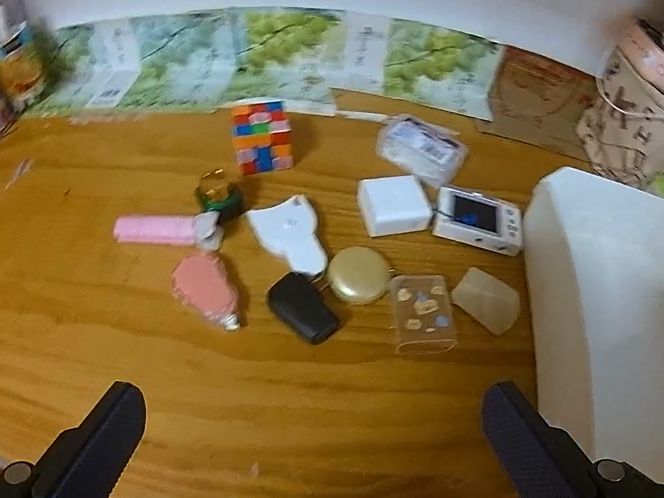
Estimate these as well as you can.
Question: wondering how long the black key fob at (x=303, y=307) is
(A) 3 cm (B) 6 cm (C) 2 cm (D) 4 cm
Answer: B

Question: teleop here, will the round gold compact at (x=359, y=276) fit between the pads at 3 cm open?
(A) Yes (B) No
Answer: B

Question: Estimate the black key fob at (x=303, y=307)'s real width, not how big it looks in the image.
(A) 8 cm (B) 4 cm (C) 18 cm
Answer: B

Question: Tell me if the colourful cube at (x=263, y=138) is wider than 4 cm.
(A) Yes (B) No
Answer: A

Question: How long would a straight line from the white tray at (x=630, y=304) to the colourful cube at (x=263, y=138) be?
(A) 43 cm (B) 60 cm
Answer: A

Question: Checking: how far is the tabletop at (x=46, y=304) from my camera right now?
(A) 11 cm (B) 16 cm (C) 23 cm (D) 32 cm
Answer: D

